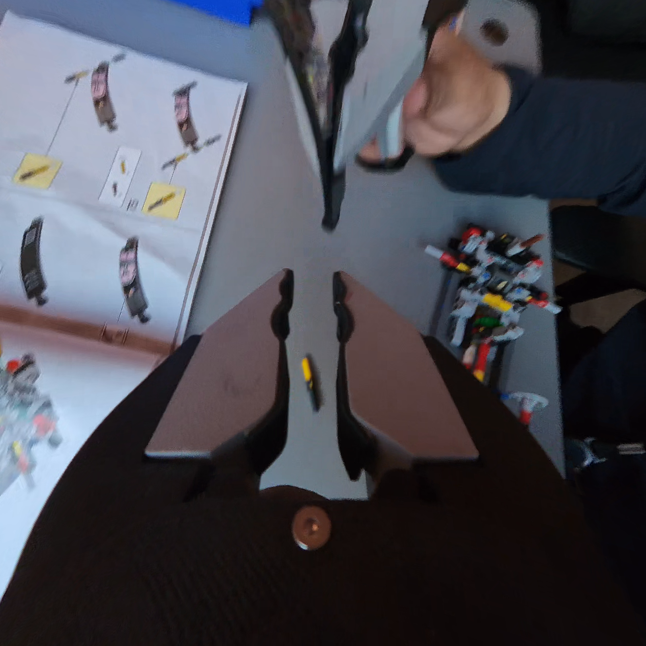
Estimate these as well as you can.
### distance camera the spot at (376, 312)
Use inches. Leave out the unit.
4.1

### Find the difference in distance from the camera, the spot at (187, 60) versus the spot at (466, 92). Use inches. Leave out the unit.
3.1

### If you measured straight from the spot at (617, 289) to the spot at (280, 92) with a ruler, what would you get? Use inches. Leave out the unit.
20.3

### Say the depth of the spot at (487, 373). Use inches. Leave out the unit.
11.1

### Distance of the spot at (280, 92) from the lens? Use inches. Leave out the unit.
11.4

